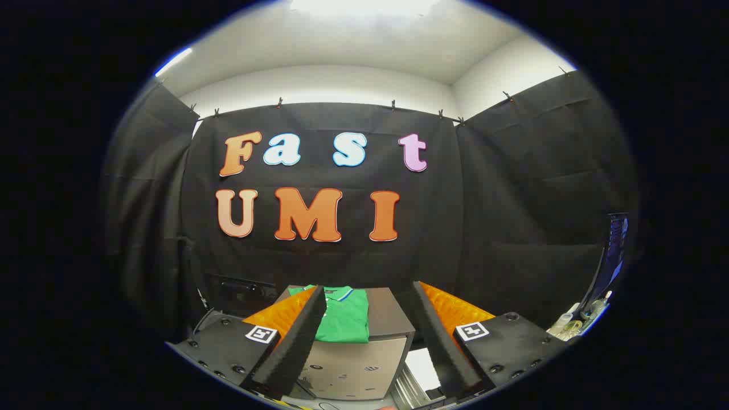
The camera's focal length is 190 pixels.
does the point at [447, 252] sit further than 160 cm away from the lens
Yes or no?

no

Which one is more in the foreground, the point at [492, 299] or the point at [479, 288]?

the point at [492, 299]

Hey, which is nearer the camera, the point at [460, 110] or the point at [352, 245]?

the point at [352, 245]

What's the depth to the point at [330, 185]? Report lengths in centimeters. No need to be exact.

105 cm

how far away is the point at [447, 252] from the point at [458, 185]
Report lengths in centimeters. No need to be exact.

55 cm

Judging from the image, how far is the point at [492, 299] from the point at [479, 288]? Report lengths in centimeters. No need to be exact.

14 cm

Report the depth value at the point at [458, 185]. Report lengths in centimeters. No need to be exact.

122 cm

